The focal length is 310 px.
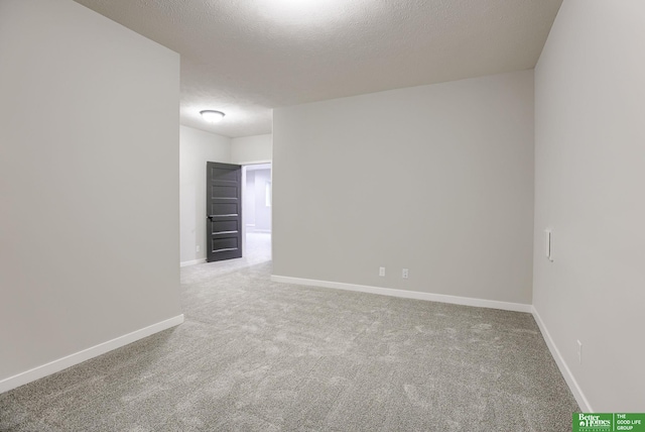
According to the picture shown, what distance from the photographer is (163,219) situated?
3125 millimetres

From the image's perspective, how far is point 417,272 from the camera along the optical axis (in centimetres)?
415

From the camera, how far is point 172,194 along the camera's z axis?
320cm

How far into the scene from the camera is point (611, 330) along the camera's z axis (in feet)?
4.93

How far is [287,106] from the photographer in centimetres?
499

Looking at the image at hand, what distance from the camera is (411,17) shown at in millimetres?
2592

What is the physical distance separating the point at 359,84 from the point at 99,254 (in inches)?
134

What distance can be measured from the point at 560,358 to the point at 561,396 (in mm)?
394

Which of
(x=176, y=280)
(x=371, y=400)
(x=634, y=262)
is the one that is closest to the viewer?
(x=634, y=262)

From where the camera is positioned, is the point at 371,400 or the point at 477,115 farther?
the point at 477,115

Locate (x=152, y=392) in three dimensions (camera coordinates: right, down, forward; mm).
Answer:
(-1103, 1142, 2037)

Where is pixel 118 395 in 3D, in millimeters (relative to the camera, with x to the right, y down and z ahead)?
(-1305, 1144, 2006)

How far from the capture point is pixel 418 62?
11.1 feet

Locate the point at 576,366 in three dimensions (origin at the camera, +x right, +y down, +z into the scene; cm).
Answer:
(159, 94, 196)

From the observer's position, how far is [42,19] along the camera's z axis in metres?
2.22

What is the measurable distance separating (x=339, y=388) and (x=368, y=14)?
284cm

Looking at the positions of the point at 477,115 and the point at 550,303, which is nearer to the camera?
the point at 550,303

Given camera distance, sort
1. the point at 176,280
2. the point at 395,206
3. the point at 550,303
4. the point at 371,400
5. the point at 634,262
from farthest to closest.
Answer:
the point at 395,206
the point at 176,280
the point at 550,303
the point at 371,400
the point at 634,262

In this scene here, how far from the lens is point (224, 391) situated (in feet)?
6.73

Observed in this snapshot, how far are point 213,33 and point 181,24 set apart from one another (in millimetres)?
263

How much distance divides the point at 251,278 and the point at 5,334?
133 inches

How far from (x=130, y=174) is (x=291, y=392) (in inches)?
89.9

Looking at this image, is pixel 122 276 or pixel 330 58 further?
pixel 330 58
